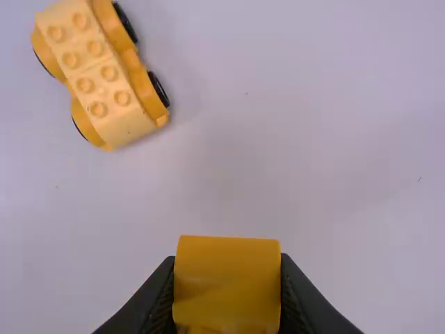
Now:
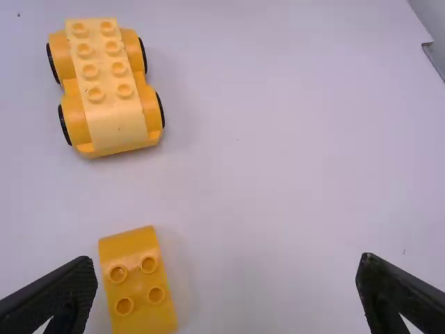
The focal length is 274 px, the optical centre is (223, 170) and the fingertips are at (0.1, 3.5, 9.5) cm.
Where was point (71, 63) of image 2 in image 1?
[63, 73]
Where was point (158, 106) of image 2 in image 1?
[155, 91]
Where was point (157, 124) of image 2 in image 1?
[160, 109]
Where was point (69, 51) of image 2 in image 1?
[56, 59]
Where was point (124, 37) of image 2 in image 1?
[98, 11]
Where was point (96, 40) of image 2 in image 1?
[76, 43]
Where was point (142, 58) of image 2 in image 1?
[126, 31]
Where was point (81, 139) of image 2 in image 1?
[98, 143]
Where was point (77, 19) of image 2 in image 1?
[48, 19]
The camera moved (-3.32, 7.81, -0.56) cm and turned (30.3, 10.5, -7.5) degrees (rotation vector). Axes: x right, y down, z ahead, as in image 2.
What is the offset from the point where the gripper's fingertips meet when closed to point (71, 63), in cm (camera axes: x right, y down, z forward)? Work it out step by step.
Same point in image 1: (63, 73)
Lens distortion: small
Corrected for the turn = (63, 73) rotated by (-30.3, -10.5, 7.5) degrees = (6, 195)
Parallax in y = 195 - 63 = 132 px
Pixels from centre = 195 - 170 = 25 px
Depth = (focal length * move down - pixels from centre * move ahead) / parallax = (274 * 7.81 - 25 * (-0.56)) / 132 = (2139.94 - (-14)) / 132 = 2153.94 / 132 = 16.3 cm
Right of the camera = (x - centre x) * depth / focal length = (71 - 223) * 16.3 / 274 = -9.0 cm
Down from the camera = (y - centre y) * depth / focal length = (63 - 170) * 16.3 / 274 = -6.4 cm
Offset = (right, down, depth) - fingertips = (-9.0, -6.4, 16.3) - (0.1, 3.5, 9.5) = (-9.1, -9.9, 6.8) cm
Would the fingertips close on that exact spot? no
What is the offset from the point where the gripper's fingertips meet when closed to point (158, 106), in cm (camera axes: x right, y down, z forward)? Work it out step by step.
Same point in image 1: (155, 91)
Lens distortion: small
Corrected for the turn = (155, 91) rotated by (-30.3, -10.5, 7.5) degrees = (101, 227)
Parallax in y = 227 - 106 = 121 px
Pixels from centre = 227 - 170 = 57 px
Depth = (focal length * move down - pixels from centre * move ahead) / parallax = (274 * 7.81 - 57 * (-0.56)) / 121 = (2139.94 - (-31.92)) / 121 = 2171.86 / 121 = 17.9 cm
Right of the camera = (x - centre x) * depth / focal length = (158 - 223) * 17.9 / 274 = -4.2 cm
Down from the camera = (y - centre y) * depth / focal length = (106 - 170) * 17.9 / 274 = -4.2 cm
Offset = (right, down, depth) - fingertips = (-4.2, -4.2, 17.9) - (0.1, 3.5, 9.5) = (-4.3, -7.7, 8.4) cm
Would the fingertips close on that exact spot? no
